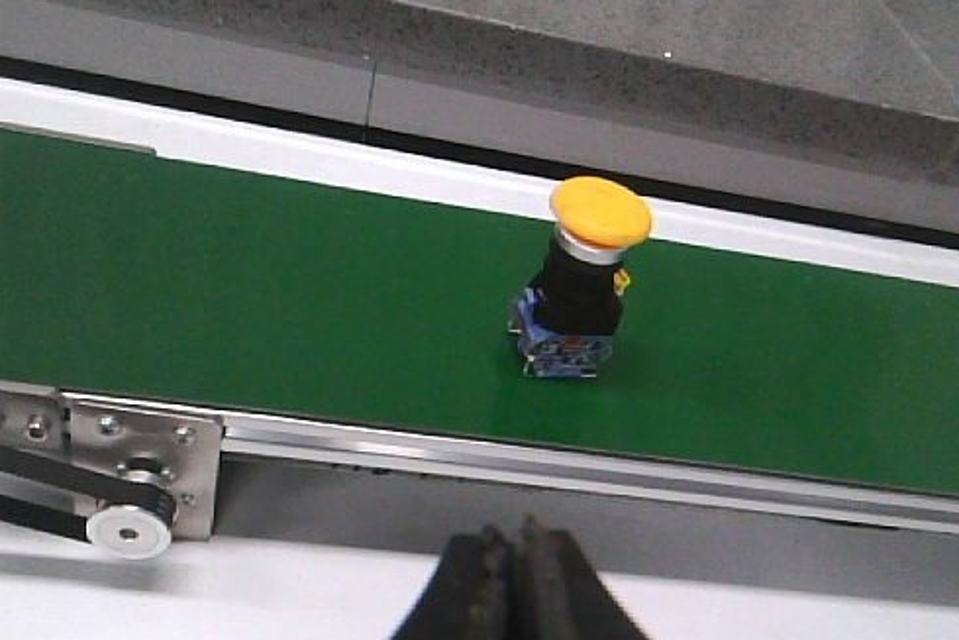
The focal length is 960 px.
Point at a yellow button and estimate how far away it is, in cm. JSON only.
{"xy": [601, 213], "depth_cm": 33.9}
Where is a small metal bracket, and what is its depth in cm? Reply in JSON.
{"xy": [169, 448], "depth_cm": 33.8}
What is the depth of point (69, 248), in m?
0.375
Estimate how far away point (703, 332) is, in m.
0.426
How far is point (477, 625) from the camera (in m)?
0.094
